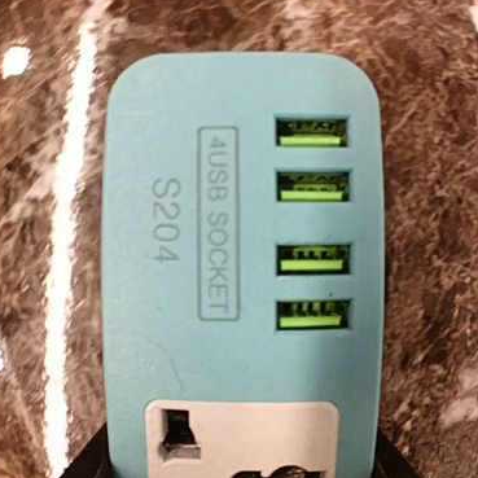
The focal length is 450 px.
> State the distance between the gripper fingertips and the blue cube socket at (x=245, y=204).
around 58 millimeters
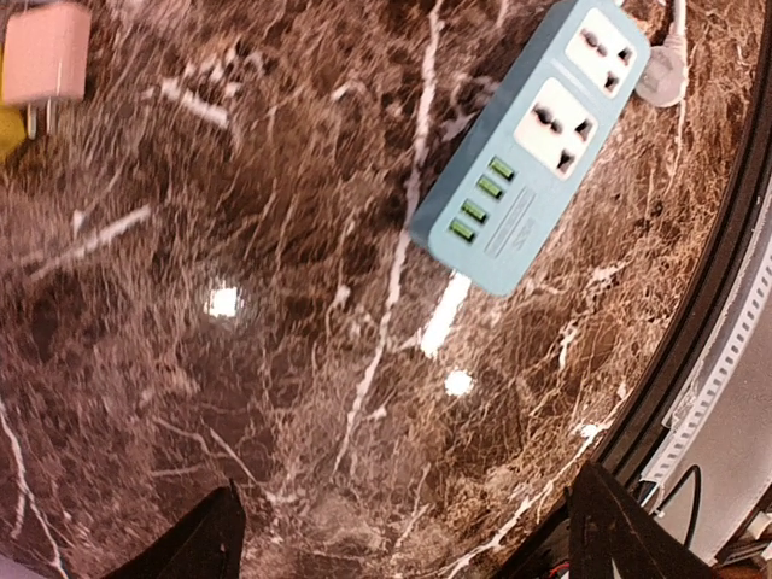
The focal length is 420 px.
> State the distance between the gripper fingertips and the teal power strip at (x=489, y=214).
around 122 millimeters
